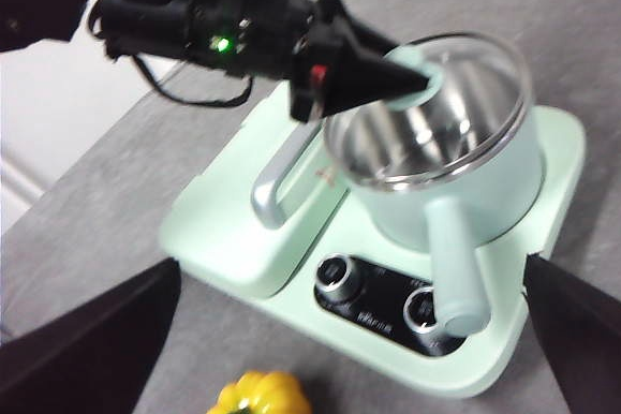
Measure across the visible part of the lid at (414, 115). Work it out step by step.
Physical span ≈ 15.5 cm
Endpoints: (326, 145), (529, 77)
Span in the image = √((529 − 326)² + (145 − 77)²) = 214 px
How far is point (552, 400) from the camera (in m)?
0.33
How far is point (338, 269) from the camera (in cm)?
38.1
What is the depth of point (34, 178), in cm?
138.3
